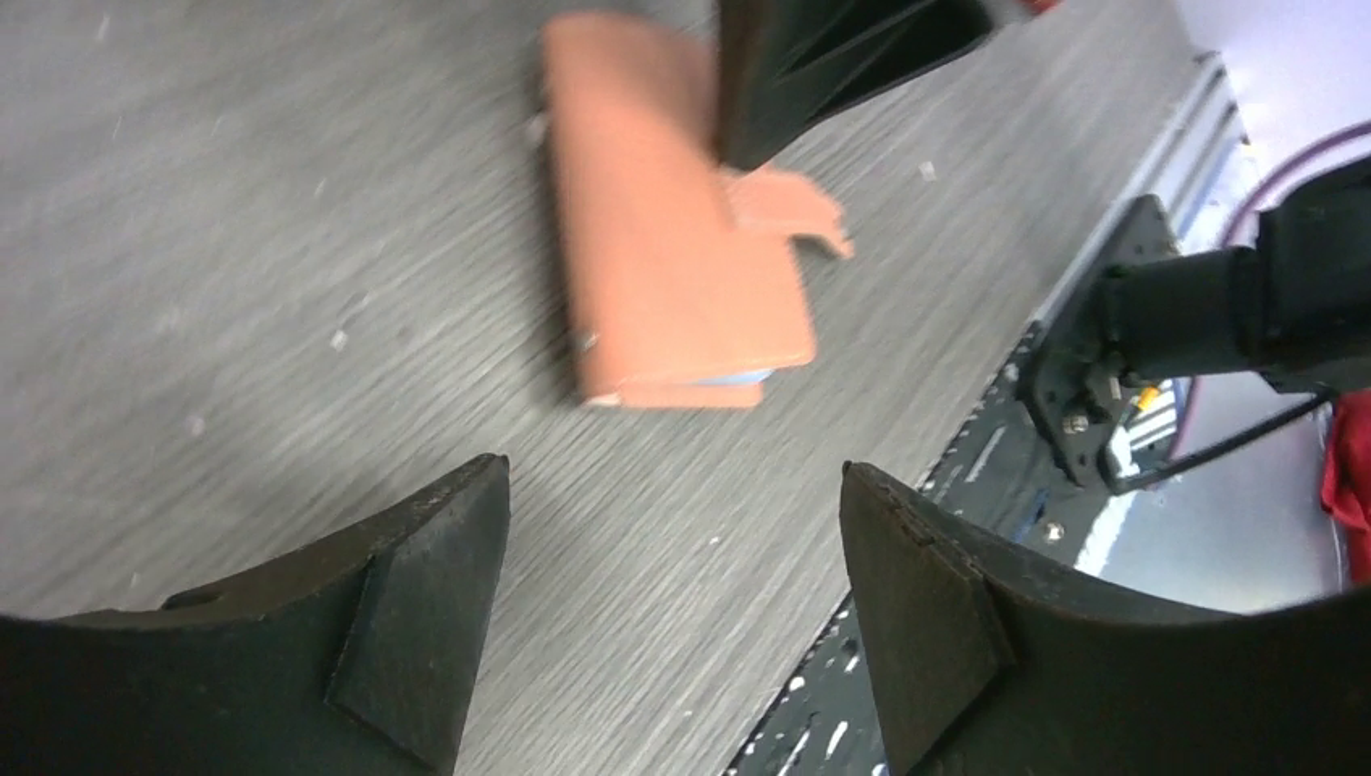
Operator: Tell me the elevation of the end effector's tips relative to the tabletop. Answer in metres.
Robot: 0.057
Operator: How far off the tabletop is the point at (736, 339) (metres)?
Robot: 0.034
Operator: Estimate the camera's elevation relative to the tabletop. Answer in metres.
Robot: 0.182
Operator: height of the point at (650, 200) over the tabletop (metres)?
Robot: 0.026
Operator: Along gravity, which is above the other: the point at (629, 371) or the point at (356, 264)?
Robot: point at (629, 371)
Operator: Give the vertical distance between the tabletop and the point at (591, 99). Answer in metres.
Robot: 0.020
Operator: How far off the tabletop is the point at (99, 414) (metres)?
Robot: 0.000
